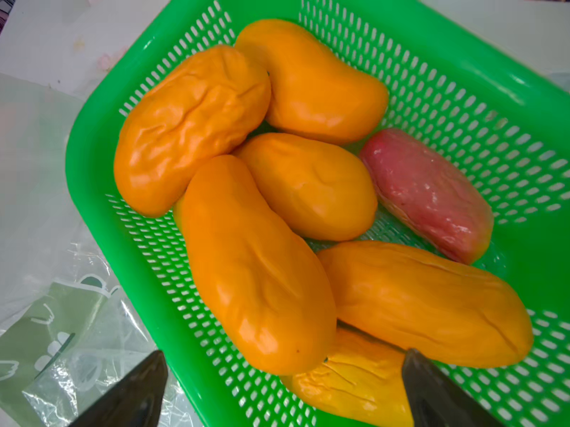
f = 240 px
Which side edge of the image, left or right, would the green perforated basket at (559, 122) reach if pushed sideways along the longest route out?
Answer:
Left.
If the camera were level and pointing due north, would the pink-red fruit at (425, 192) be toward the east or west?
Answer:
East.
